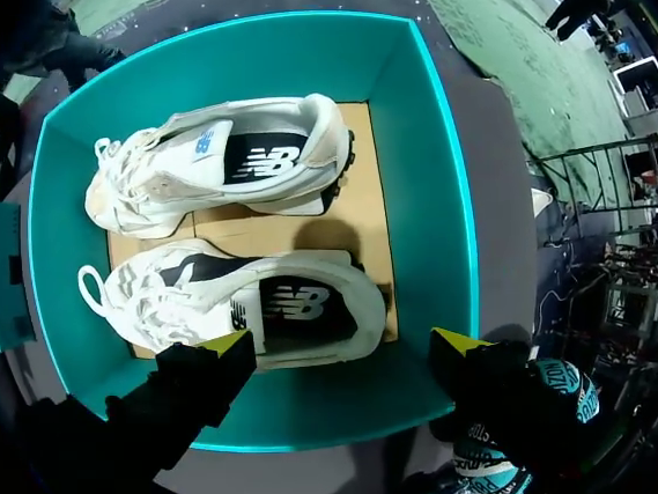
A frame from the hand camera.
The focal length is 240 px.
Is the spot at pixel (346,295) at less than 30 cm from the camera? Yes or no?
Yes

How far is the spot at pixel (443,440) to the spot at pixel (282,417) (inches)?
That's roughly 13 in.

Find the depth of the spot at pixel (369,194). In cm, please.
The spot at pixel (369,194) sits about 26 cm away.

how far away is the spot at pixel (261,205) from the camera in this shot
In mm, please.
Somewhere near 221 mm.

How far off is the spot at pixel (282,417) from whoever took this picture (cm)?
The spot at pixel (282,417) sits about 15 cm away.

